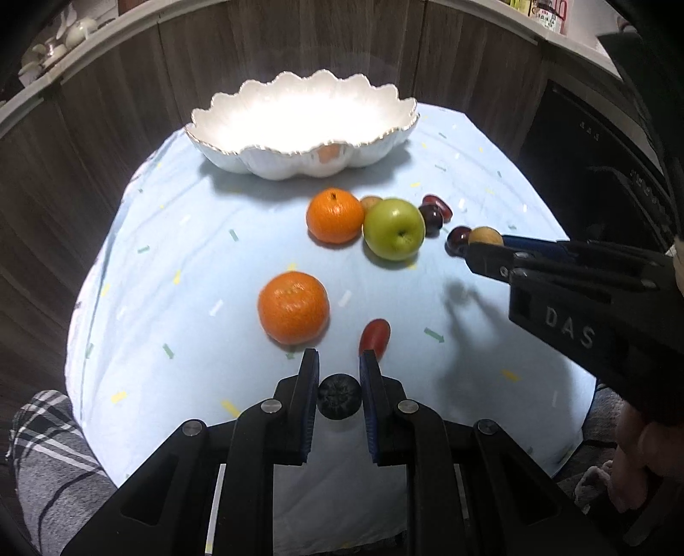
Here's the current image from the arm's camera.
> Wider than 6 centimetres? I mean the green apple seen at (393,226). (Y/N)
N
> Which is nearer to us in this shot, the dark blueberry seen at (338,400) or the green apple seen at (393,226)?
The dark blueberry
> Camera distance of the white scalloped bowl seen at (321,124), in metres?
About 0.332 metres
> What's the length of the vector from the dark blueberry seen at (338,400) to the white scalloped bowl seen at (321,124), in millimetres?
About 370 millimetres
